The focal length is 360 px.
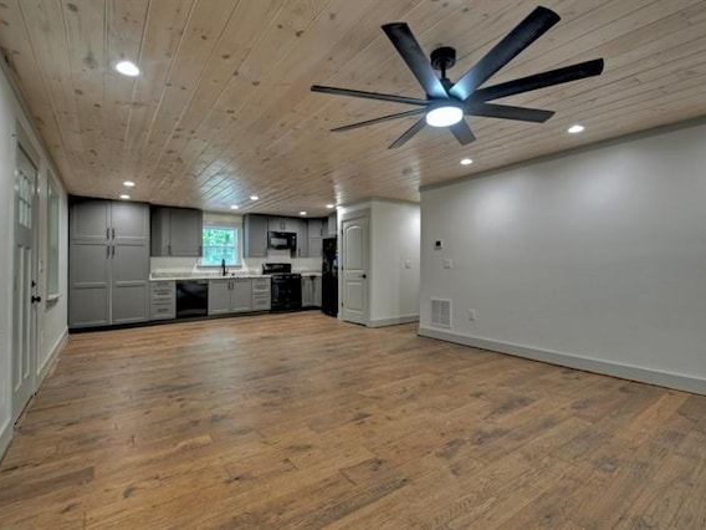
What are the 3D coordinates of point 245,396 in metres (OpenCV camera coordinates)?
(-0.93, 1.14, 3.14)

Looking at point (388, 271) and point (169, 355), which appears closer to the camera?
point (169, 355)

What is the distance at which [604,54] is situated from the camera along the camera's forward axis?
2.07 m

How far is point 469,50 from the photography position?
205 cm

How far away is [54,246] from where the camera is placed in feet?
14.9

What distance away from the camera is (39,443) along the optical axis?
91.9 inches

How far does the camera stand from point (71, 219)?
612cm

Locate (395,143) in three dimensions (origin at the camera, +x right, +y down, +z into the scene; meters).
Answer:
(0.32, -0.90, 2.66)

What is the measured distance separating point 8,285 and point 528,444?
11.3 ft

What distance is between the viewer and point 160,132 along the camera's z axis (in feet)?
10.8

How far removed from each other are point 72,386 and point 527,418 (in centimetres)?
397

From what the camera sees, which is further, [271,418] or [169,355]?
[169,355]

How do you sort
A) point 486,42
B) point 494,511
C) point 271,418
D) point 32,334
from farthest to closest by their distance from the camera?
point 32,334 > point 271,418 > point 486,42 > point 494,511

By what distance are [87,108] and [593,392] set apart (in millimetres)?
4802

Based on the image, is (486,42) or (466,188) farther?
(466,188)

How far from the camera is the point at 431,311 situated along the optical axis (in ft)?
18.1

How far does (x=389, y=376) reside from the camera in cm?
364

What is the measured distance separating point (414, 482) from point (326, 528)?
1.79 ft

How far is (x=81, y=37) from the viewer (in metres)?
1.94

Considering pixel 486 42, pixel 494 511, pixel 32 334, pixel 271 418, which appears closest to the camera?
pixel 494 511

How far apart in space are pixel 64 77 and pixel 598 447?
13.6ft

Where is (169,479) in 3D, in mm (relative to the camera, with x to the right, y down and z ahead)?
(-972, 1140, 1936)

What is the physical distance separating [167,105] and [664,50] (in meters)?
3.26
